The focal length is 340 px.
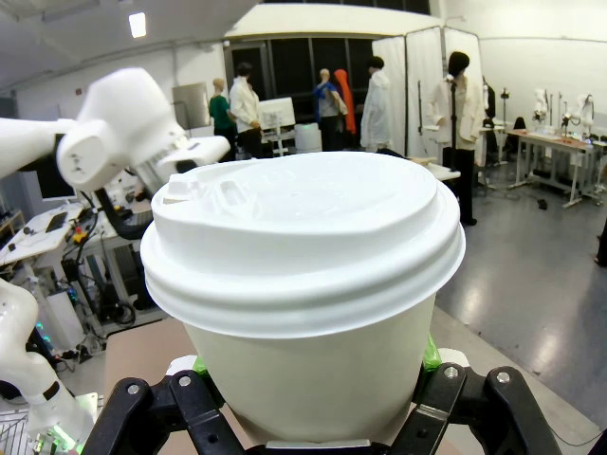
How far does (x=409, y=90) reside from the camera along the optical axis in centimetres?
458.4

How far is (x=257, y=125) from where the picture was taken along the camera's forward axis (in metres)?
4.087

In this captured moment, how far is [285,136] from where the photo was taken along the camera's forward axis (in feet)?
17.174

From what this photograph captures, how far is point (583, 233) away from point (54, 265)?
15.641 ft

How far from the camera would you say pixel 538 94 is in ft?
12.650

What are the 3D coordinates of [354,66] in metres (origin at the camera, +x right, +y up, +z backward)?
(1.071, 3.533, -6.626)

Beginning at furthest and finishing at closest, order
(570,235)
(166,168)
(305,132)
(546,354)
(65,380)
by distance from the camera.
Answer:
(305,132), (570,235), (65,380), (546,354), (166,168)

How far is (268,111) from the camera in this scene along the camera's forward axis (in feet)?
15.854

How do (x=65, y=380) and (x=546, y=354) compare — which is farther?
(x=65, y=380)

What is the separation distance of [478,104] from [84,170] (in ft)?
10.201

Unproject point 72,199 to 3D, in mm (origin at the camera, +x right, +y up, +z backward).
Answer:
(-2076, 325, -2633)

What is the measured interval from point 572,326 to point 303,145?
150.11 inches

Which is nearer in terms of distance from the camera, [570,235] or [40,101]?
[570,235]

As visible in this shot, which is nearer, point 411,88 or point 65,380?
point 65,380

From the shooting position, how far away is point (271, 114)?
15.993ft

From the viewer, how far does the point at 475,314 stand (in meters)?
2.065

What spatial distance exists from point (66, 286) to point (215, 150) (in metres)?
2.214

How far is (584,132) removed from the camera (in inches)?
136.94

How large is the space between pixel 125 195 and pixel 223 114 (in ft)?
7.160

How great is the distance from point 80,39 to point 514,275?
209.22 inches

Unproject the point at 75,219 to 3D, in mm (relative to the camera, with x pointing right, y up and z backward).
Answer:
(-1666, 118, -2157)

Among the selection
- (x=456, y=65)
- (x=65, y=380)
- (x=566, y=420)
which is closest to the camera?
(x=566, y=420)

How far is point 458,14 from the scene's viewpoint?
19.122 ft
